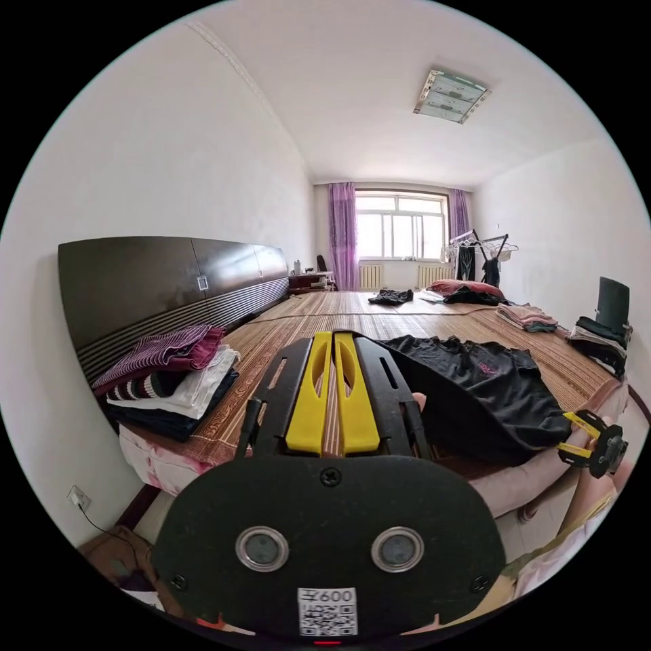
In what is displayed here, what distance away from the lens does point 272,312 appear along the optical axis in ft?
6.52

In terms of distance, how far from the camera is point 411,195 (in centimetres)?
460.2

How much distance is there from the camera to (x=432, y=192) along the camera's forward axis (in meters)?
4.33

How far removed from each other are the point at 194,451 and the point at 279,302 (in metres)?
2.29

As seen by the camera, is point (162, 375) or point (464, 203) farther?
point (464, 203)

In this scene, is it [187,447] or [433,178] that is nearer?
[187,447]

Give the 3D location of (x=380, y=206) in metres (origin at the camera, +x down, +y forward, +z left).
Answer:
(-3.691, 4.864, -1.520)

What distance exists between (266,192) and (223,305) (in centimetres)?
197.1

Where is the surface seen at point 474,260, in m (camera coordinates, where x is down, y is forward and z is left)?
(-1.490, 3.198, -3.074)

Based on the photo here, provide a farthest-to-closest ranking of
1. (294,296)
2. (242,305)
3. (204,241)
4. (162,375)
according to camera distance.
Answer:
(294,296), (242,305), (204,241), (162,375)

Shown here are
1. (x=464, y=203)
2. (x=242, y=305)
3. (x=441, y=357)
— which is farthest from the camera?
(x=464, y=203)

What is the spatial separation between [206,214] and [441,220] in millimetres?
6137

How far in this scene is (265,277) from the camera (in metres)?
2.21

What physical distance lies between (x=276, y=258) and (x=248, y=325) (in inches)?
53.30

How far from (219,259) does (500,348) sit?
1998mm

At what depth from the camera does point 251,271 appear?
1892mm

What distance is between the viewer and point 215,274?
1.33 m

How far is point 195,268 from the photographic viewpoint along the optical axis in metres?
1.12

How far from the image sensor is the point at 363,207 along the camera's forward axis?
16.152ft

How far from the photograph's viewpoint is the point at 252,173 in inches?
72.57

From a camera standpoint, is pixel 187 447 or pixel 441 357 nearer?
pixel 187 447

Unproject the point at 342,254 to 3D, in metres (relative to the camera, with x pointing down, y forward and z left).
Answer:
(-2.178, 5.191, -0.399)

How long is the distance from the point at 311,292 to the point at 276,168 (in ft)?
7.29
